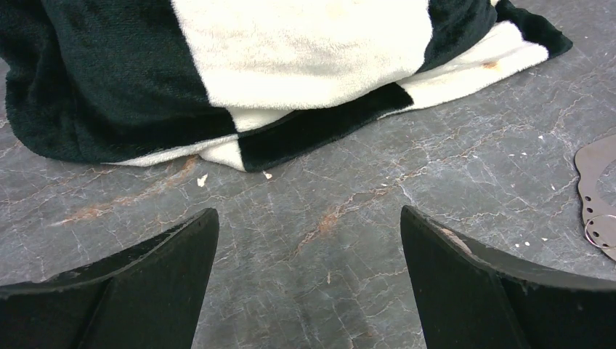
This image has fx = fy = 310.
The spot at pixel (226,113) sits 0.21 metres from the camera.
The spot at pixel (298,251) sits 0.20 metres from the camera.
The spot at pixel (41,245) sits 0.20 metres from the camera.
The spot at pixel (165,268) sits 0.10 metres from the camera.
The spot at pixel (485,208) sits 0.22 metres from the camera.
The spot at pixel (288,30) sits 0.18 metres from the camera.
